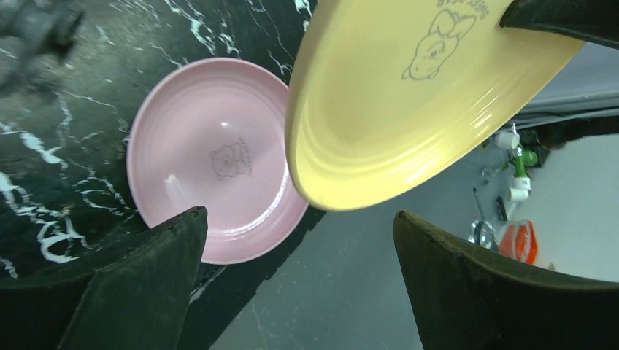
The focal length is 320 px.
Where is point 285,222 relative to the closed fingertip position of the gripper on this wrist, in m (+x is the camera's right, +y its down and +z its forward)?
(-0.019, 0.031, 0.203)

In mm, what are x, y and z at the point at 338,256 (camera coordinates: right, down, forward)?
(48, 108, 437)

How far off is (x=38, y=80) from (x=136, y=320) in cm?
23.9

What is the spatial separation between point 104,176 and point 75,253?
0.066m

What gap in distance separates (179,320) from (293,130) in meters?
0.083

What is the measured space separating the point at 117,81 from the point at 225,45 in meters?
0.112

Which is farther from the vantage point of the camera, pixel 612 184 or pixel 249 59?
pixel 612 184

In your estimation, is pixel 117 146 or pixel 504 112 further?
pixel 117 146

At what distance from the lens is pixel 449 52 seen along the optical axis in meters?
0.160

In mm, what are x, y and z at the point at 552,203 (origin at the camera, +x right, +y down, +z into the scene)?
(1934, 201, 2426)

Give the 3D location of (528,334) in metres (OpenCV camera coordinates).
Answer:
(0.045, 0.031, 0.062)

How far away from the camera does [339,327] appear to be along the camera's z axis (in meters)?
0.443

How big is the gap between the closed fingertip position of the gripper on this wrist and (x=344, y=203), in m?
0.040

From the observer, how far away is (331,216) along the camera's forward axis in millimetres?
426

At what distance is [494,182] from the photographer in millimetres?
748

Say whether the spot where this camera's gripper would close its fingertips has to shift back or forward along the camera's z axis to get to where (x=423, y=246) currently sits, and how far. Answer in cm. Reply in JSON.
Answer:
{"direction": "back", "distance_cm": 3.7}

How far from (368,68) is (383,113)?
1.59 inches

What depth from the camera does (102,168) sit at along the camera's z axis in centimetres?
26.1

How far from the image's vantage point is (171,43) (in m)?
0.292

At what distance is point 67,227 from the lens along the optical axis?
24.8 centimetres

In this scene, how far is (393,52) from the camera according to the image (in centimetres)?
13.7

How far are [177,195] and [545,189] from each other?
119.69 inches

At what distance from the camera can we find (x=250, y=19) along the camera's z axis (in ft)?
1.121

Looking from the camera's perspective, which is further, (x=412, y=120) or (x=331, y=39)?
(x=412, y=120)

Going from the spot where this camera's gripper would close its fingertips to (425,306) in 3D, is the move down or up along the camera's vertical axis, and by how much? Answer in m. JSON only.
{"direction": "down", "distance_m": 0.028}

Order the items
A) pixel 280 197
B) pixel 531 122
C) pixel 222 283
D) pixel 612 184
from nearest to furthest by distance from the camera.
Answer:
1. pixel 222 283
2. pixel 280 197
3. pixel 531 122
4. pixel 612 184

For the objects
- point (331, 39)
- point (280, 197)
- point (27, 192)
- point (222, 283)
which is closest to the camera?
point (331, 39)
